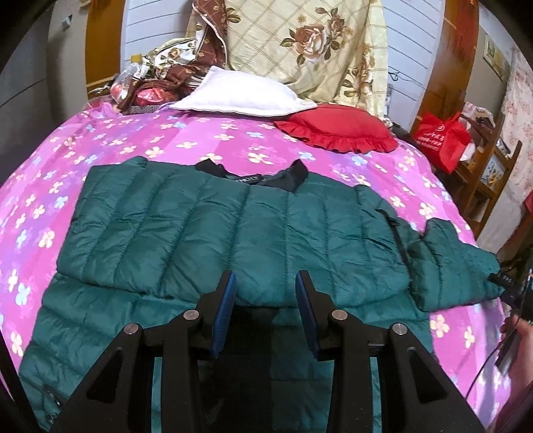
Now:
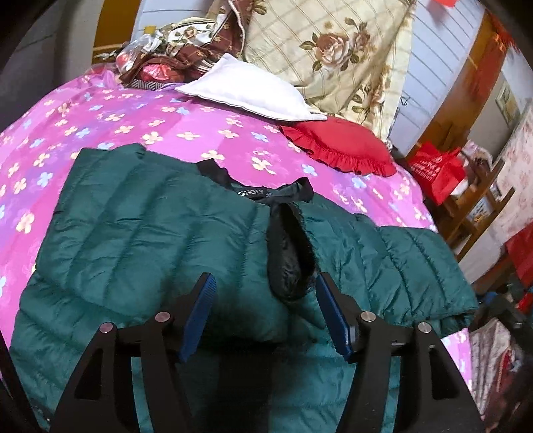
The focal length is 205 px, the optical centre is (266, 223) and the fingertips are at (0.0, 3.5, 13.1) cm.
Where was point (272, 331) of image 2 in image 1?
[268, 294]
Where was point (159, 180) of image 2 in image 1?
[160, 180]
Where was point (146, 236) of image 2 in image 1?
[149, 225]
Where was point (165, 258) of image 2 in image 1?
[165, 239]
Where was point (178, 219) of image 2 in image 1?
[176, 207]
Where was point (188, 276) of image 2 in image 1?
[186, 251]
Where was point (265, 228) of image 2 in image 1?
[257, 203]
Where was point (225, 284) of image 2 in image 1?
[218, 253]
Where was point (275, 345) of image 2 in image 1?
[274, 311]
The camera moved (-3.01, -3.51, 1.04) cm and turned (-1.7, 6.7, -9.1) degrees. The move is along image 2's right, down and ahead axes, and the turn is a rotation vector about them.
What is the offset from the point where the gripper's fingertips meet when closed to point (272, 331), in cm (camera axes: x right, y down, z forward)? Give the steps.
In image 1: (268, 294)
Lens distortion: too large to triangulate
Depth by eye ≈ 14.4 cm
Right of the camera ≈ 0.5 cm
Down from the camera ≈ 8.4 cm
Offset = (right, down, depth) − fingertips = (0.5, 8.4, 14.4) − (0.0, 3.5, 13.1) = (0.5, 4.9, 1.3) cm
If I closed now, would that point be between the fingertips? no
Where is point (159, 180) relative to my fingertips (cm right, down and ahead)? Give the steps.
In image 1: (160, 180)
Lens distortion: too large to triangulate
Depth by eye ≈ 19.0 cm
Right of the camera ≈ -11.2 cm
Down from the camera ≈ -4.5 cm
Offset = (right, down, depth) − fingertips = (-11.2, -4.5, 19.0) − (0.0, 3.5, 13.1) = (-11.2, -8.0, 5.9) cm
If I closed now, would that point be between the fingertips? no
